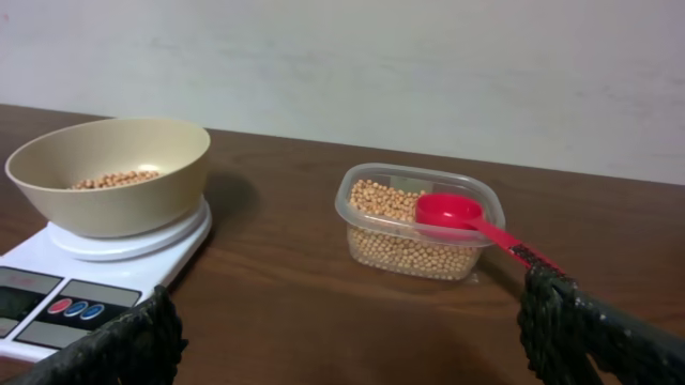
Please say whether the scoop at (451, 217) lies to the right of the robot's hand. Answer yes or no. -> yes
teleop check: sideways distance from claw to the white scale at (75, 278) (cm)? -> 22.6 centimeters to the left
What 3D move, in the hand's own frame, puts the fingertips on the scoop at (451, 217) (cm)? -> 10.6 centimeters to the right, then 9.1 centimeters down, then 22.2 centimeters forward
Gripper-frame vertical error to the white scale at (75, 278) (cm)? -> 11.9 centimeters down
